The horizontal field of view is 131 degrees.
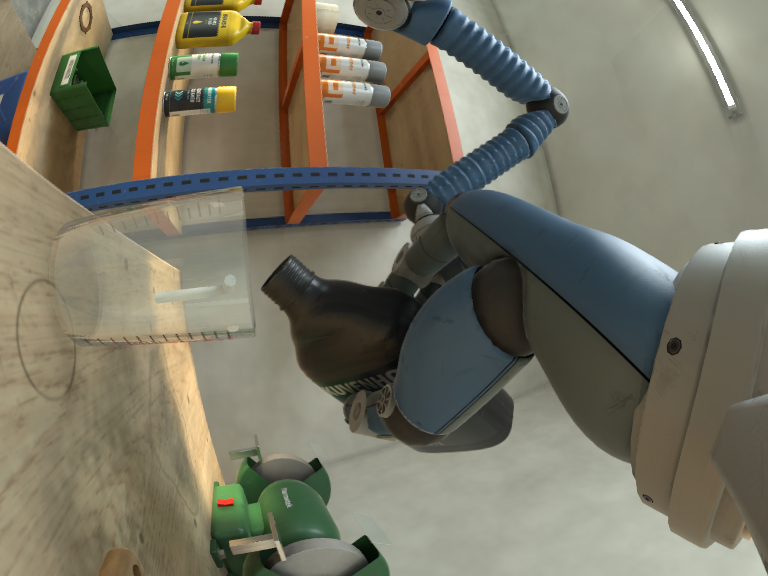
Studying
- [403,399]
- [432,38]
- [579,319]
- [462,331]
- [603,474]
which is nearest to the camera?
[579,319]

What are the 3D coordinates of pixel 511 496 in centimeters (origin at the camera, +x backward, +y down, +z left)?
(-69.8, 53.0, -32.4)

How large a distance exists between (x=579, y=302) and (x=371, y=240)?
1.081 meters

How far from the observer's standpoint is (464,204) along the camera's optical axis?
167 millimetres

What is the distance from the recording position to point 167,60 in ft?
1.764

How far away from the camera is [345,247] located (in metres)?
1.104

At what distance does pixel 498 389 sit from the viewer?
12.6 cm

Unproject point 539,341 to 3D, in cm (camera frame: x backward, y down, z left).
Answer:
(-9.3, 1.6, -4.7)

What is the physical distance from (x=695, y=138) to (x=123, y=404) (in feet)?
5.660

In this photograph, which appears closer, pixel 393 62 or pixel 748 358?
pixel 748 358

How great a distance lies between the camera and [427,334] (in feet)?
0.416

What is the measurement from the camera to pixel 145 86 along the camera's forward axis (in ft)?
1.669

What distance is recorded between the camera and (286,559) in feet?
0.898

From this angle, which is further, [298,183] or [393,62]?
[393,62]

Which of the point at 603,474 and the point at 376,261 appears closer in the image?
the point at 603,474

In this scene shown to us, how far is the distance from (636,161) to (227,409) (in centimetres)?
186.0

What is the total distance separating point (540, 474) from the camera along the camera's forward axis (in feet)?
2.496

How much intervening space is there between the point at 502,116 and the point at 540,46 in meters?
0.570

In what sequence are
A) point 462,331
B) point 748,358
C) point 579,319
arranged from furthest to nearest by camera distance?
1. point 462,331
2. point 579,319
3. point 748,358

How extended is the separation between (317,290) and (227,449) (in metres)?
0.962

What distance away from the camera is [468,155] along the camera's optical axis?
0.668 m

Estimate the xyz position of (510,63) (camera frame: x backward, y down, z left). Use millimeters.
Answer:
(-574, -483, -272)

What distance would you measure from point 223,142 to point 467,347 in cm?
111.9
